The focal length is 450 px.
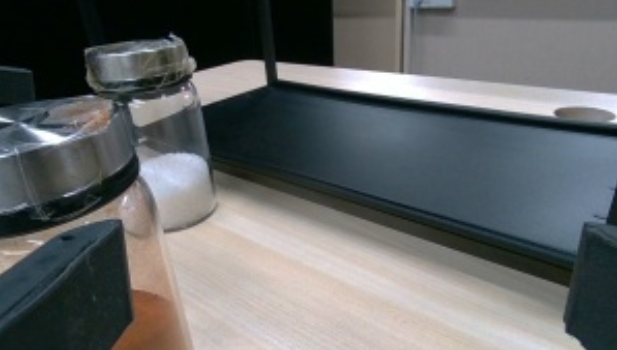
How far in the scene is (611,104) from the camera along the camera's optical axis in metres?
0.429

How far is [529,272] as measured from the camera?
0.211 meters

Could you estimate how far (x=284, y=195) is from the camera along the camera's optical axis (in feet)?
1.007

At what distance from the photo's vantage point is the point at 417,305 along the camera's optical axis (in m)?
0.196

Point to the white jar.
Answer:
(156, 129)

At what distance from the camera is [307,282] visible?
217 millimetres

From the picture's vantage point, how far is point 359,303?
0.658 feet

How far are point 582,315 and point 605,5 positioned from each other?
1.626 meters

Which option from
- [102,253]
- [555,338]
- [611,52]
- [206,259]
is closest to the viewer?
[102,253]

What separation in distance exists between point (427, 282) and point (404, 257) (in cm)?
2.3

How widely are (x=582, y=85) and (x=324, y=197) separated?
149.5 cm

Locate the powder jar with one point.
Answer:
(152, 346)

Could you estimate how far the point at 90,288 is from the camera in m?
0.061

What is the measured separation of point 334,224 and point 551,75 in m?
1.519

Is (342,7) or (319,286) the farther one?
(342,7)

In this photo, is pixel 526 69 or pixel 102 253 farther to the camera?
pixel 526 69

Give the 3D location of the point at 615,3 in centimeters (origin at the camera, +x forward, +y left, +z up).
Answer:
(135.5, -90.2, 50.3)

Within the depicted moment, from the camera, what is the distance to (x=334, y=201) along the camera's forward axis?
0.292m

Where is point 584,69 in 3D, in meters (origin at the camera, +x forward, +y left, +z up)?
(1.455, -0.879, 0.334)
